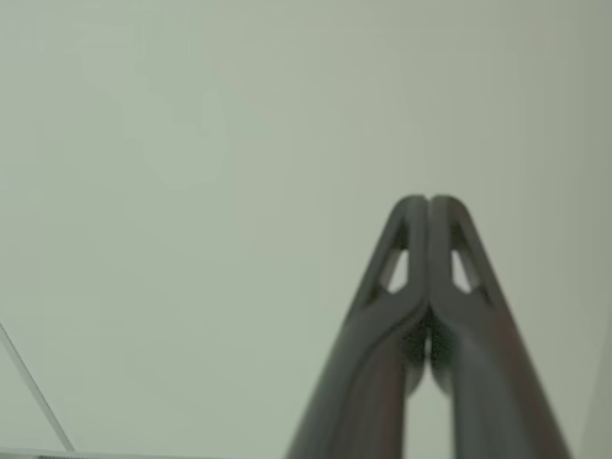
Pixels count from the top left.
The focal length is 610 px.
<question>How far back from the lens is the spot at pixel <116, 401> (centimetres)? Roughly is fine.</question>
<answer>124</answer>
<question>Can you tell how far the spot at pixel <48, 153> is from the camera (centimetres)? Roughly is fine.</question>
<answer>89</answer>
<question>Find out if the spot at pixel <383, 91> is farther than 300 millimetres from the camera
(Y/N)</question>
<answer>Y</answer>
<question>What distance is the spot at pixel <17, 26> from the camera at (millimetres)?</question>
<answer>774</answer>
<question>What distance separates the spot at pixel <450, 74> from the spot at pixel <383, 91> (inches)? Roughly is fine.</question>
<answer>3</answer>
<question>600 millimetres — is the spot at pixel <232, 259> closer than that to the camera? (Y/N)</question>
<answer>N</answer>
